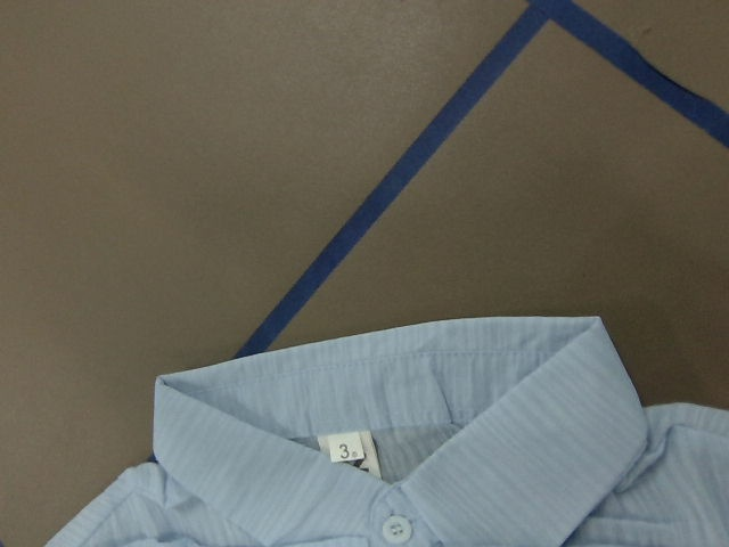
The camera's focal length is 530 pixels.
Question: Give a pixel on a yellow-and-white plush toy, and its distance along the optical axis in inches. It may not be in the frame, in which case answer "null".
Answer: null

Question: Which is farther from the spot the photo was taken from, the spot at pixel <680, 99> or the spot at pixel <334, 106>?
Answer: The spot at pixel <334, 106>, by depth.

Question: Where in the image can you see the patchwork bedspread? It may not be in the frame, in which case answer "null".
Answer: null

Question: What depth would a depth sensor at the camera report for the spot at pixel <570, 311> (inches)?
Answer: About 8.3 inches from the camera.

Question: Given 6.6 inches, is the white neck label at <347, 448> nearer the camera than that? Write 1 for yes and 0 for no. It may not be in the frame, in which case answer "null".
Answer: 0

